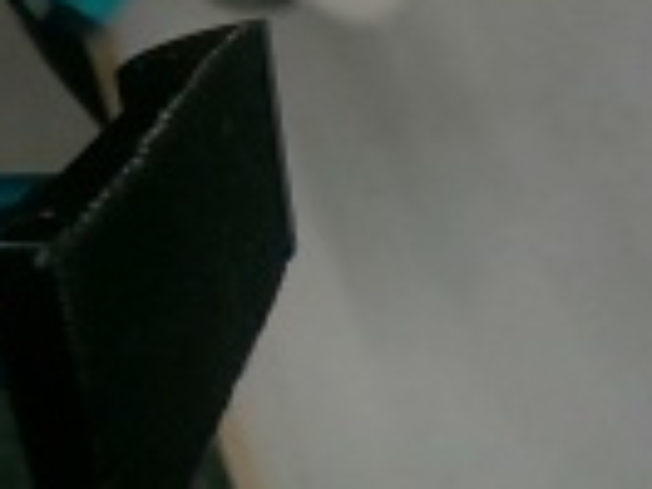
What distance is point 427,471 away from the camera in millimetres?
202

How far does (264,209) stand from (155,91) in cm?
2.0

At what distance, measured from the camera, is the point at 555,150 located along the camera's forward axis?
0.750 ft

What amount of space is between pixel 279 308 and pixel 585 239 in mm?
68

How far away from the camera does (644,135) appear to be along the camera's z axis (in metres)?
0.22

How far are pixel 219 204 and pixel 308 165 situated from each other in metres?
0.16

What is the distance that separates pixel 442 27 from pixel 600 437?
12.0 cm

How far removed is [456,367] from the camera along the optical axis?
0.691ft

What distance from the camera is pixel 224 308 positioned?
101 millimetres

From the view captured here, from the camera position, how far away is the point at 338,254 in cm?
24.1

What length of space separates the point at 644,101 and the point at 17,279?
0.17 m

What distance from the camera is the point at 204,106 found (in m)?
0.10

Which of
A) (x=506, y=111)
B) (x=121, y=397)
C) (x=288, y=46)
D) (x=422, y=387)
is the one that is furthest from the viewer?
(x=288, y=46)

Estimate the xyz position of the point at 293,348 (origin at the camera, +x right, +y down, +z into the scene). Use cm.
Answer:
(-0.5, 2.1, 23.3)

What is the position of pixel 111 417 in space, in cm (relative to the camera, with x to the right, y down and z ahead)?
(-1.4, 1.2, 8.2)

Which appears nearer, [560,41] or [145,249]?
[145,249]

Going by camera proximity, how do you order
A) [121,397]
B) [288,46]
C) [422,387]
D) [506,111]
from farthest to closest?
1. [288,46]
2. [506,111]
3. [422,387]
4. [121,397]

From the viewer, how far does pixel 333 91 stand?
27.1cm

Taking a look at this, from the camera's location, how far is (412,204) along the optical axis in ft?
0.79

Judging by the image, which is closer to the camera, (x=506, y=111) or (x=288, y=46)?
(x=506, y=111)

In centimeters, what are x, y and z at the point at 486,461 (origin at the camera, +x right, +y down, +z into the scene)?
(2.9, 3.9, 19.7)

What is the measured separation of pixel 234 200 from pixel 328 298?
0.434 ft

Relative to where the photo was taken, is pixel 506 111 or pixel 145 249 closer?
pixel 145 249
